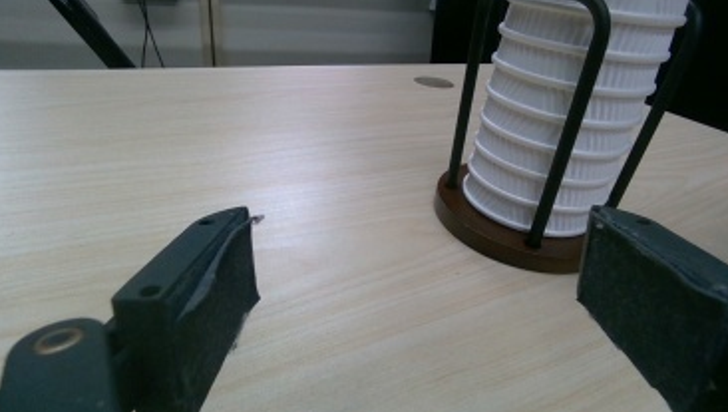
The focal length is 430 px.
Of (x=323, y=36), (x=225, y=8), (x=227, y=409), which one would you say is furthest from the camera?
(x=323, y=36)

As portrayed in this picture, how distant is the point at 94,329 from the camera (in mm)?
64

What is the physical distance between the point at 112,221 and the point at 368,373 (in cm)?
15.1

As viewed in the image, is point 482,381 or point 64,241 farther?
point 64,241

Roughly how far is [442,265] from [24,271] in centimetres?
18.3

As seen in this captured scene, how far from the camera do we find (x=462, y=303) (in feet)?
0.62

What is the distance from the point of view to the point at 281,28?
1603 millimetres

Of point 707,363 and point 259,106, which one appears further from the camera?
point 259,106

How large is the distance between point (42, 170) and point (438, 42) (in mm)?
1569

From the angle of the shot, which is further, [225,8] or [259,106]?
[225,8]

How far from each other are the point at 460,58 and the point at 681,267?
1.62 metres

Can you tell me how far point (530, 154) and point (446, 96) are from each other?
28.0cm

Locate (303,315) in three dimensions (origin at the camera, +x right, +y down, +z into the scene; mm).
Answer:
(-25, 45, 176)

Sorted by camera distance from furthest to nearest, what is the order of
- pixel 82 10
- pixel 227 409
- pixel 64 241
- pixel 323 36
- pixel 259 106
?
pixel 323 36 > pixel 82 10 > pixel 259 106 > pixel 64 241 > pixel 227 409

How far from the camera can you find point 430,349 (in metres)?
0.17

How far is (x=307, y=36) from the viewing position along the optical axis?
1.66m

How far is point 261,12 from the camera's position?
5.055ft

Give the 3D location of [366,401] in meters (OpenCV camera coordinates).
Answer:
(0.001, 0.066, 0.146)

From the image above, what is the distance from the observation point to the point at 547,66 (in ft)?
0.62

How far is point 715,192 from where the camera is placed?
32.3 centimetres

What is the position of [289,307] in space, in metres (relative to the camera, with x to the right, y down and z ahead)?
(-0.031, 0.042, 0.179)

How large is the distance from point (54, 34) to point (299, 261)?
1513mm

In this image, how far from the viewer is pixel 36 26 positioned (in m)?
1.27
